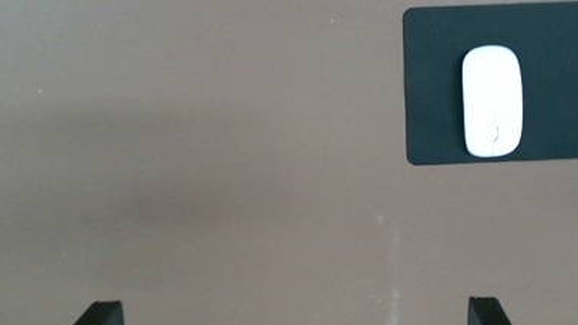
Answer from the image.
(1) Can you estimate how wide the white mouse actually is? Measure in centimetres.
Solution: Probably around 5.9 cm.
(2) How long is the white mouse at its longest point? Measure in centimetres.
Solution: Best guess, 11.4 cm.
